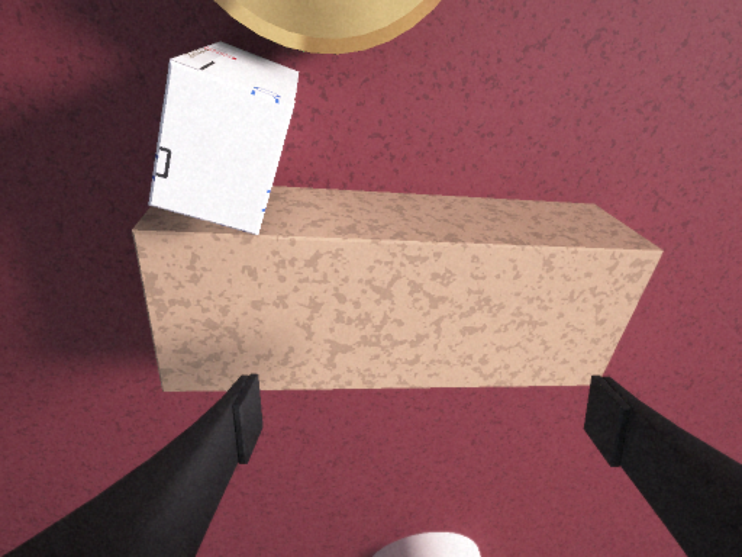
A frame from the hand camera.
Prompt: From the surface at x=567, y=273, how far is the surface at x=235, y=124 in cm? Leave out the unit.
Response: 12

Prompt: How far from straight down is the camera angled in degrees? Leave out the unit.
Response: 32

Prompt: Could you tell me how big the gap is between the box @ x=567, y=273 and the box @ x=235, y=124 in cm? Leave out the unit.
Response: 1

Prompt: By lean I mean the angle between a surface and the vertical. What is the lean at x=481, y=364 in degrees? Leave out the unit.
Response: 90

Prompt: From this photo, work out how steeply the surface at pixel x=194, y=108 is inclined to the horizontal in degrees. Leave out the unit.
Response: 0

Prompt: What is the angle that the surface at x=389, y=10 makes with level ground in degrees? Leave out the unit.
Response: 0

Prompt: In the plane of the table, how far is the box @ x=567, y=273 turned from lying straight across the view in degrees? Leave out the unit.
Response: 6

